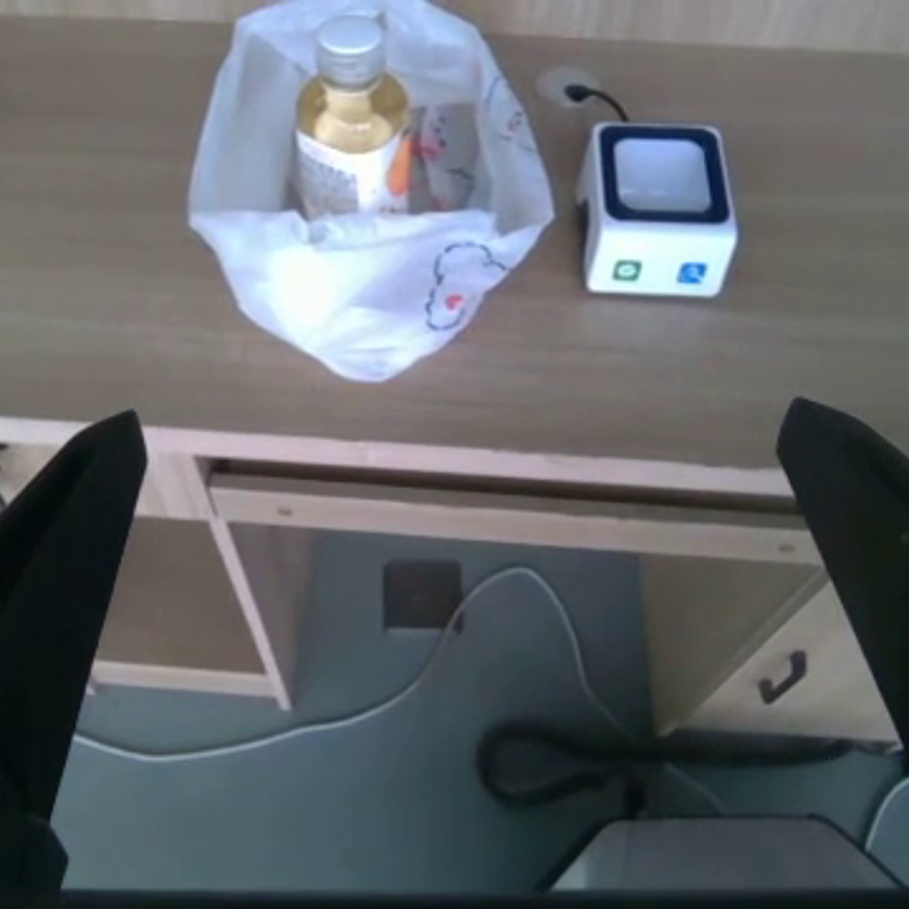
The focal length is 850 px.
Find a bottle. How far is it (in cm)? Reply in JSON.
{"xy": [349, 102], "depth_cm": 48.7}
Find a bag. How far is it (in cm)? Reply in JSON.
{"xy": [362, 286], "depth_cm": 50.3}
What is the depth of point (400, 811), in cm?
108.9
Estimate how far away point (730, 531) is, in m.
0.616
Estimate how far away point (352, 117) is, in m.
0.491
